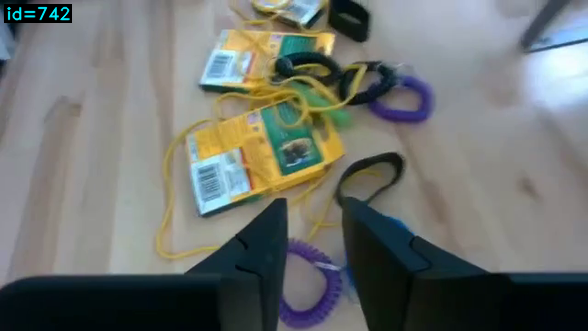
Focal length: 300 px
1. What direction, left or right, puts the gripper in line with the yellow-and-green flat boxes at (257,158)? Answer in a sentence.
The yellow-and-green flat boxes at (257,158) lie to the gripper's left.
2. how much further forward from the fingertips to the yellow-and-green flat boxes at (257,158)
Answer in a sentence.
The gripper's remaining advance to be level with the yellow-and-green flat boxes at (257,158) is 11.7 centimetres.
